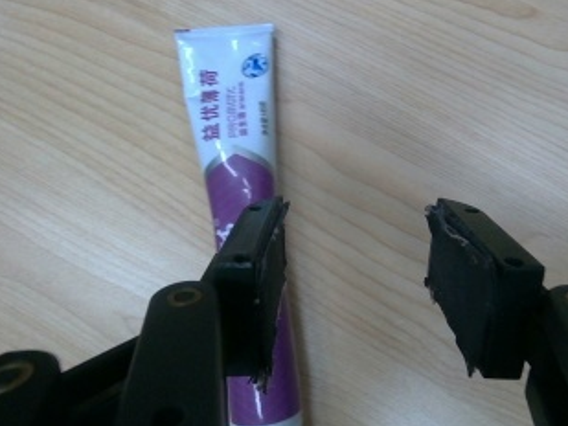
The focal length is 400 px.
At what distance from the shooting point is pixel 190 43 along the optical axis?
0.190m

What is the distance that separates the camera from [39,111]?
21.2 cm

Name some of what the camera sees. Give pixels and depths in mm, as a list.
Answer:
- toothpaste tube (238,166): 172 mm

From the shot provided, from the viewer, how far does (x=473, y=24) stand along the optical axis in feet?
0.614

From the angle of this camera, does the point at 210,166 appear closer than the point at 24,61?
Yes

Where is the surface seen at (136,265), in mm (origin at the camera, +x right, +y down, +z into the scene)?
(-70, 25, 199)

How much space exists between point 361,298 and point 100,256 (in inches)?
5.02

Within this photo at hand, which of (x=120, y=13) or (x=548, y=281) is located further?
(x=120, y=13)

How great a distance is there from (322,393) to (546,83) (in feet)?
0.596

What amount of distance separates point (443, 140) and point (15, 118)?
0.702ft

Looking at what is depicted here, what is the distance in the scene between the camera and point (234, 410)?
0.159 m

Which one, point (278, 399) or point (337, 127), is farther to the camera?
point (337, 127)

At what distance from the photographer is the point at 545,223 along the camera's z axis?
176 millimetres

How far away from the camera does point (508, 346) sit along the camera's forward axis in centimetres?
7.0

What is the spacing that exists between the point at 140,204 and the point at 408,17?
0.161 meters

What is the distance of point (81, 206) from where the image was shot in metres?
0.205

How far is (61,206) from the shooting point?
0.207 m

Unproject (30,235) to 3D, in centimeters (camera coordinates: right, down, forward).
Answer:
(-12.4, 1.1, 20.7)
